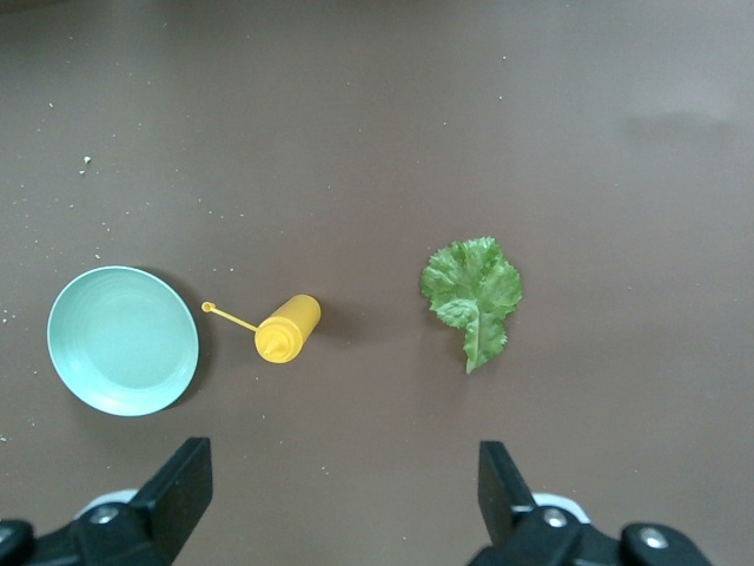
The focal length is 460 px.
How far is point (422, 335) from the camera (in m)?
0.591
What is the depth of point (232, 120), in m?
0.561
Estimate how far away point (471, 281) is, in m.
0.568
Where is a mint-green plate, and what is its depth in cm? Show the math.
Position in the image: (121, 330)
Edges: (47, 341), (197, 341)
Span in pixels = 197 - 47 = 150 px
Actual span ~ 19.5 cm
Depth = focal length * actual span / span in pixels = 460 * 19.5 / 150 = 59.8 cm
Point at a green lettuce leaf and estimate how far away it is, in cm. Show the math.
Position in the image: (469, 282)
Edges: (448, 246), (505, 343)
Span in pixels = sqrt((505 - 448)**2 + (343 - 246)**2) = 113 px
Actual span ~ 14.2 cm
Depth = focal length * actual span / span in pixels = 460 * 14.2 / 113 = 57.8 cm
